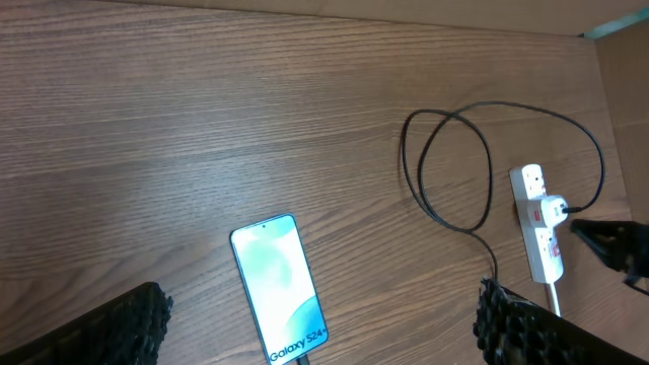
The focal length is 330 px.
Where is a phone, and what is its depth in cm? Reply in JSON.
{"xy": [267, 243], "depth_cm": 36.7}
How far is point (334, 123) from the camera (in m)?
0.434
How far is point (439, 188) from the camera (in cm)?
50.5
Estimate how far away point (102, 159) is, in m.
0.314
